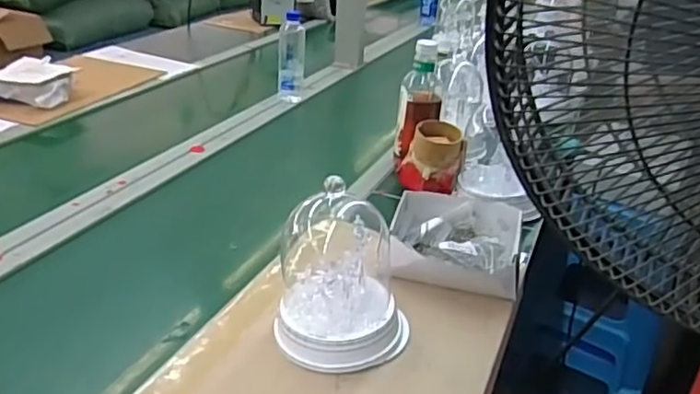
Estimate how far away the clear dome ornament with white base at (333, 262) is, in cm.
75.2
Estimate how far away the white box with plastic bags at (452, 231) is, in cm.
96.3
